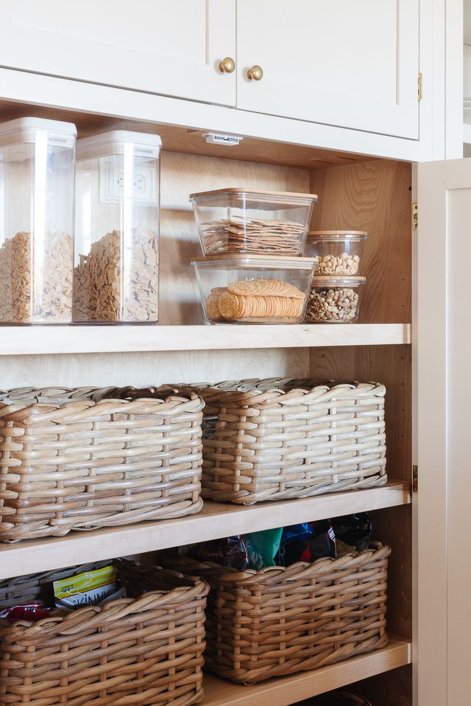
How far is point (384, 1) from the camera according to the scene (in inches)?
67.2

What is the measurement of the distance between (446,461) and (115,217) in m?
0.81

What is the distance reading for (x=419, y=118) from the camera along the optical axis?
70.8 inches

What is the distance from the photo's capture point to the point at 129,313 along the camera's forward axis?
1412mm

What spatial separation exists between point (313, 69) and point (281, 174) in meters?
0.48

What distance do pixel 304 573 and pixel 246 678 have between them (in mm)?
214

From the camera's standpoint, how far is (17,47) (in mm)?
1207

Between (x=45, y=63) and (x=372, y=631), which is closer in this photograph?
(x=45, y=63)

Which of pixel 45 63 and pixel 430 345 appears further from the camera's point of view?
pixel 430 345

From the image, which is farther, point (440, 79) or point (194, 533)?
point (440, 79)

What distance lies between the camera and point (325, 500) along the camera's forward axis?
1.70m

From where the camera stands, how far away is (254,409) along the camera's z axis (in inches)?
62.9

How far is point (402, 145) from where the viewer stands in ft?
5.82

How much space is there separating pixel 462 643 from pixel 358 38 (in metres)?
1.15

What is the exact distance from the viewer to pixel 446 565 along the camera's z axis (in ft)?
5.80

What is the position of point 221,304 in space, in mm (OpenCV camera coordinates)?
(-25, -86, 1631)

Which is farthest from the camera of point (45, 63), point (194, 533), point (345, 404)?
point (345, 404)

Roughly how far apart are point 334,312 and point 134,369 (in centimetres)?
42

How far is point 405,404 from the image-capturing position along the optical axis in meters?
1.90

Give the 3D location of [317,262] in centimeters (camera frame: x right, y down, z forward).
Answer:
(16, -18, 178)

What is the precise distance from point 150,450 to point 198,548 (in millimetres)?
433

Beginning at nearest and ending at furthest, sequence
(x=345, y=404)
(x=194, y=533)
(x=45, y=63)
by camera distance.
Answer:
(x=45, y=63)
(x=194, y=533)
(x=345, y=404)

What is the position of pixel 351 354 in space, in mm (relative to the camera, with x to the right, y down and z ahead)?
(261, 4, 2052)
